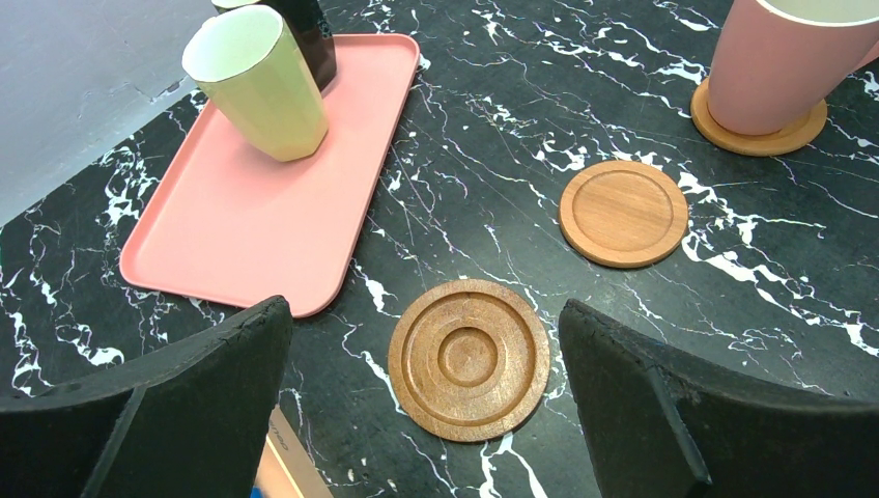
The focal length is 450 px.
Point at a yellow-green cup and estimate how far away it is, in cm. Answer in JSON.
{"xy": [246, 66], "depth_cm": 32.1}
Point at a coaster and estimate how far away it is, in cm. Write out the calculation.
Pixel: (468, 355)
Opposite edges: (469, 279), (469, 441)
Apparent size = 441 - 279 = 162 px
Actual size ≈ 10.7 cm
Distance = focal length × actual size / apparent size = 450 × 10.7 / 162 = 29.7 cm
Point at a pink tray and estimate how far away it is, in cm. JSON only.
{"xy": [246, 233], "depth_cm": 39.6}
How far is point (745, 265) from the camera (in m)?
0.299
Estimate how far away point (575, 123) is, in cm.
37.9
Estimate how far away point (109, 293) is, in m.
0.401
